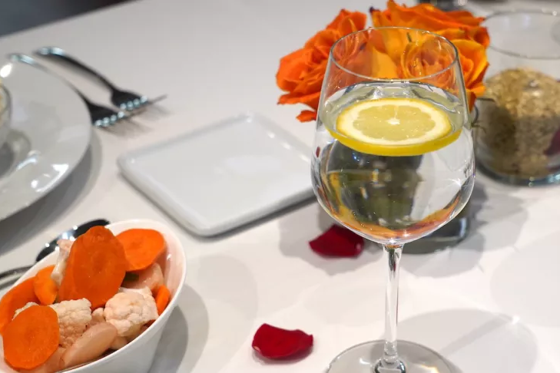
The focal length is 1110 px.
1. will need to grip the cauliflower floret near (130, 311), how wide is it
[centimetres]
About 3.0 centimetres.
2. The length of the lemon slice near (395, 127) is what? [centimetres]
About 6.8 centimetres.
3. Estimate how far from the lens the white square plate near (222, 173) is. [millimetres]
About 847 millimetres.
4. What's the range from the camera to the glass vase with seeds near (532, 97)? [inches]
Somewhere near 32.1 inches.
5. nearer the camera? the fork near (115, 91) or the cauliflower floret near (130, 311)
The cauliflower floret is in front.
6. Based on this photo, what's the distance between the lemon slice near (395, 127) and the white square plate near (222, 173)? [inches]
It's about 10.5 inches.
